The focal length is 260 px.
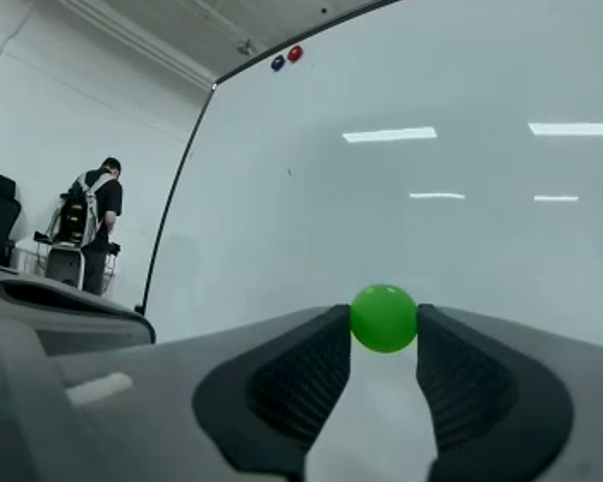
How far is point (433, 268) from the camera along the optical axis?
163 mm

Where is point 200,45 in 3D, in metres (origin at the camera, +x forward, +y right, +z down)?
(2.275, -1.193, -1.913)

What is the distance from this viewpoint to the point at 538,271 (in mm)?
113

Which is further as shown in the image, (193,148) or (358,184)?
(193,148)

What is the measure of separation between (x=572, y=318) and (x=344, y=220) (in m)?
0.183

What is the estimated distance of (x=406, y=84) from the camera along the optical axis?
197 mm

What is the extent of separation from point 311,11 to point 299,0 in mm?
160

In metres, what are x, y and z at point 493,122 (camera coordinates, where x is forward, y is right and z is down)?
(0.137, 0.135, -0.082)

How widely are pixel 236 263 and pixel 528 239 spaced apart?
0.305 meters

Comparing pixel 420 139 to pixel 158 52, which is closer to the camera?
pixel 420 139

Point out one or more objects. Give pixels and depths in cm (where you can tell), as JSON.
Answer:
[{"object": "round green magnet", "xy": [385, 316], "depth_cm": 11.1}, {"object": "person", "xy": [98, 220]}]

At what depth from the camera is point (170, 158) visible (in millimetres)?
2795

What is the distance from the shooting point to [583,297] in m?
0.093

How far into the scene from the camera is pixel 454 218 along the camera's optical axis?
0.155m

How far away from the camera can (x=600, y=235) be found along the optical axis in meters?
0.086

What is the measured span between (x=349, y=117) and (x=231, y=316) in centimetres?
26.5

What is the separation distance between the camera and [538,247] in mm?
114

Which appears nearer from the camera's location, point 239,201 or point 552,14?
point 552,14
